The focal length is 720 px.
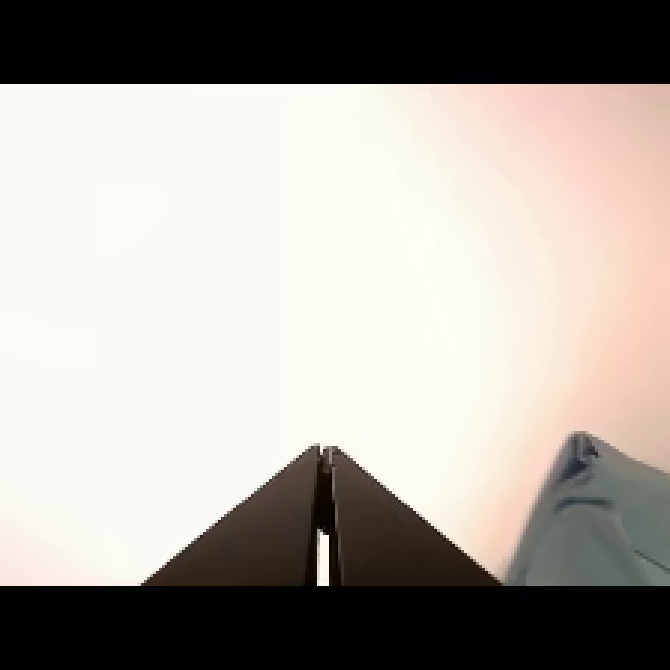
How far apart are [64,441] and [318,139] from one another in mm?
219

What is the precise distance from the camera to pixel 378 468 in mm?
421

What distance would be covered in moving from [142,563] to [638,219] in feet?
1.170

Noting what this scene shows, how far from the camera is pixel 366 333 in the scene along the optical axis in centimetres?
41.5

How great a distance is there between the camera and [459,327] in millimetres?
423

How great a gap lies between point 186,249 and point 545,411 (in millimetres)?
234

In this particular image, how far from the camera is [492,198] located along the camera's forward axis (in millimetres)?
418

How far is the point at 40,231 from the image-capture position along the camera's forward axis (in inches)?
15.10

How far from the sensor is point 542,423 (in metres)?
0.436

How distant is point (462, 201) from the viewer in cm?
41.6

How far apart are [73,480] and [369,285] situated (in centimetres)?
19.9

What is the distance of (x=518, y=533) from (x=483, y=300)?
144mm

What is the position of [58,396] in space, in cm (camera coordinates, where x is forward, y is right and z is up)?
(39.4, -13.9, -2.8)

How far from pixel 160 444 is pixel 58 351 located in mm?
75

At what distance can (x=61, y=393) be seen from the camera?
394 millimetres

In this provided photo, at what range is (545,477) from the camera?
439mm

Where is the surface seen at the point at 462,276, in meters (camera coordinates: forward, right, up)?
(0.421, 0.087, 0.041)

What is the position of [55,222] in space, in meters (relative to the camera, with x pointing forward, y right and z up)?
(0.384, -0.137, 0.066)
